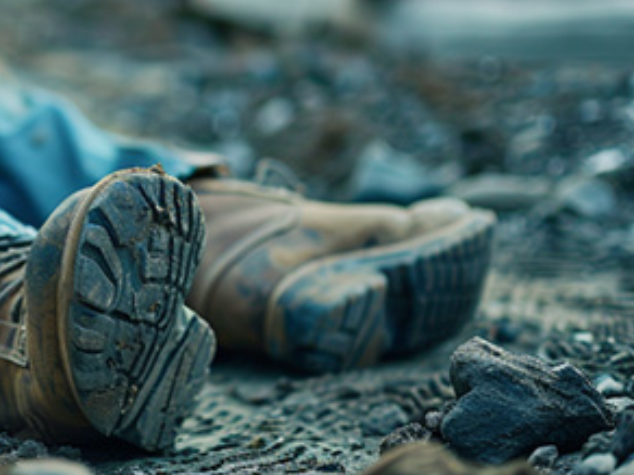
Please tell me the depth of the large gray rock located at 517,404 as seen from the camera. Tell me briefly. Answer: Somewhere near 148 centimetres.
